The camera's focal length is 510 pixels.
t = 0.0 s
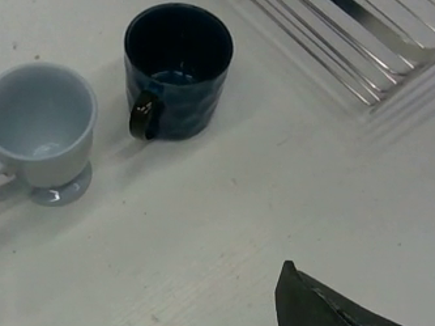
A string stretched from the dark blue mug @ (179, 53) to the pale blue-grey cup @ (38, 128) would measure 6.0 inches.
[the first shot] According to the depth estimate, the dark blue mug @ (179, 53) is 19.1 inches from the camera.
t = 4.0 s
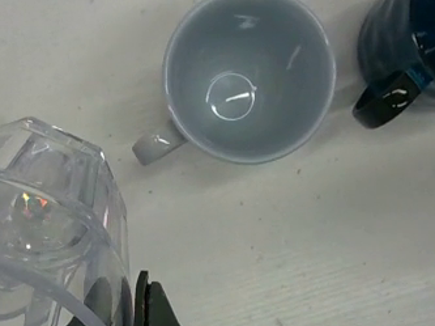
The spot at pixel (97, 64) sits 13.5 inches from the camera.
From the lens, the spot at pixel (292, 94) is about 11.5 inches away.
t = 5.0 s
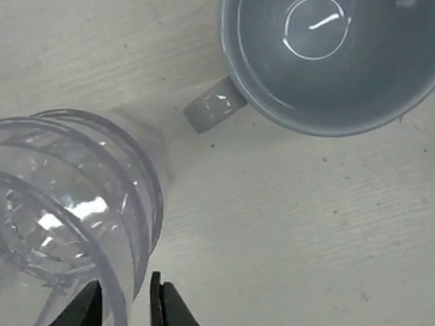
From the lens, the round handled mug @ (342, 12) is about 10.8 inches away.
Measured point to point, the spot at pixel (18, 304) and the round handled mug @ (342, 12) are 10.3 inches apart.
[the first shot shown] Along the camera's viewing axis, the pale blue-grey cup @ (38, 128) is 16.2 inches out.
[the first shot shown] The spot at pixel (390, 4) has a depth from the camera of 24.0 inches.
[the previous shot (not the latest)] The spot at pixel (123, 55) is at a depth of 13.6 inches.
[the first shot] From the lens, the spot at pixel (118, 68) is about 20.0 inches away.
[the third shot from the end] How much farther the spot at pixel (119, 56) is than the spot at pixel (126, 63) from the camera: 3.8 inches.
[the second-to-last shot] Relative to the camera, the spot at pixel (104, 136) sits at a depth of 13.5 inches.
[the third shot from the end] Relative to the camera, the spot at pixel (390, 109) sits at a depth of 21.0 inches.
